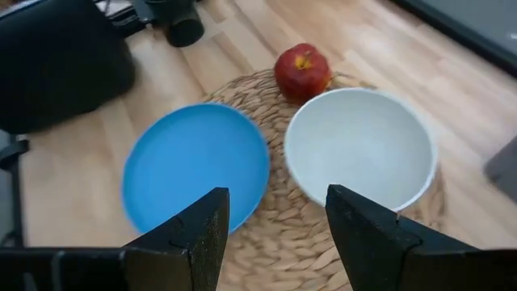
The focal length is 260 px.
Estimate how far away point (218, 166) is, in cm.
35.6
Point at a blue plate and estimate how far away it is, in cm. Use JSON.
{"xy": [199, 152], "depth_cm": 37.0}
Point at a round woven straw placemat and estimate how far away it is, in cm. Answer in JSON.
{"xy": [280, 254], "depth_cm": 30.0}
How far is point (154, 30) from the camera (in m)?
0.561
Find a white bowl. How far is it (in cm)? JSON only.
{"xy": [359, 145], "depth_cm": 32.4}
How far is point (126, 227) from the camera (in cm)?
35.5
